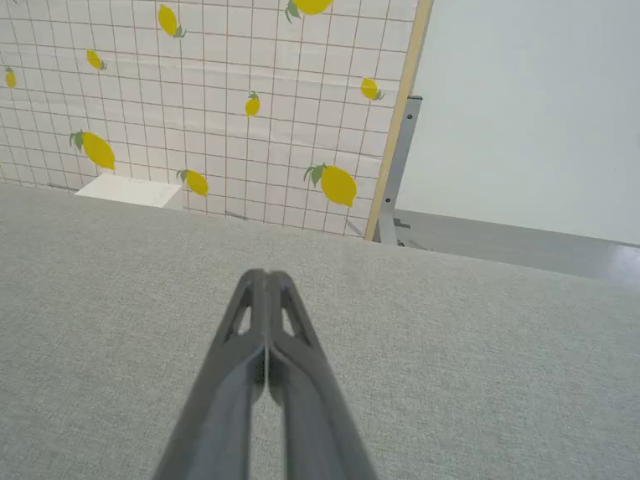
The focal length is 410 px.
How far off is the point at (590, 97) from the point at (429, 352) in cm?
Answer:
90.9 cm
How far is the point at (19, 111) from where the picture was taken in cm?
Answer:
89.9 cm
Check: the point at (429, 352) nearer than 70 cm to camera? Yes or no?
Answer:
Yes
